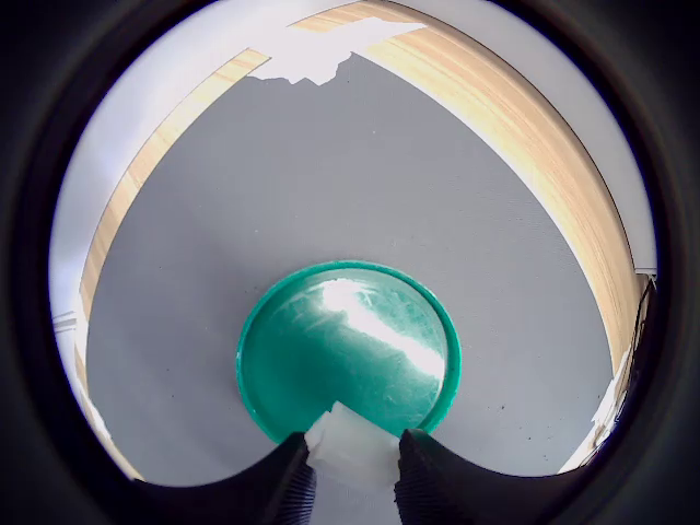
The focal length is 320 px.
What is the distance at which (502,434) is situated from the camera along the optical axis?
0.373 feet

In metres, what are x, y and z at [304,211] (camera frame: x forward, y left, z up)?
(0.115, 0.018, 0.022)

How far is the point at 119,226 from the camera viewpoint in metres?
0.111

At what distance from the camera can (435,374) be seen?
0.359 feet

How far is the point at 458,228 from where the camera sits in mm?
117

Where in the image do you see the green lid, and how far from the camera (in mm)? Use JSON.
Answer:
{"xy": [348, 348], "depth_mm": 109}

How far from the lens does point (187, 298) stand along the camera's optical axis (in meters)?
0.111

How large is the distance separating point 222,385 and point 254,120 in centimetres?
11.7

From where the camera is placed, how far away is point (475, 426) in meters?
0.113

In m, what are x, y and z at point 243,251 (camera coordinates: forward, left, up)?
(0.113, 0.042, 0.008)

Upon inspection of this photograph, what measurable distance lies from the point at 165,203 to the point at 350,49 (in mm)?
124

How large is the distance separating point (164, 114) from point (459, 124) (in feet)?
0.529

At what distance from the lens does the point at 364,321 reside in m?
0.110

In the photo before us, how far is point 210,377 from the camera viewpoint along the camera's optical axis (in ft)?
0.360

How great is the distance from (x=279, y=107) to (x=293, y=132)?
1.8cm

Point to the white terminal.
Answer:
[352,451]
